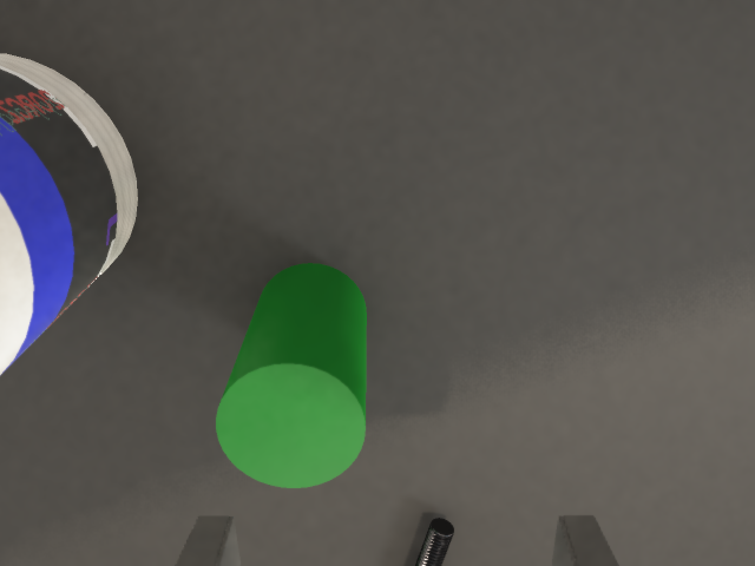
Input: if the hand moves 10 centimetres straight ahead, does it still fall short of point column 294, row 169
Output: no
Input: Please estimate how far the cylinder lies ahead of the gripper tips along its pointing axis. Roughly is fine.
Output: 2 centimetres
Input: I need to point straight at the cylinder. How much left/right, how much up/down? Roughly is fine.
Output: 2 centimetres left; 2 centimetres up
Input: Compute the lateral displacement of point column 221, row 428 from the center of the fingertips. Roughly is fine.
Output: 4 centimetres left
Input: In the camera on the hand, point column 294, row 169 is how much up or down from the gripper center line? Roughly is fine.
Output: 5 centimetres up
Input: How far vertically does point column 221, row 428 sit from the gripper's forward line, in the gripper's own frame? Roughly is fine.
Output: 1 centimetre up
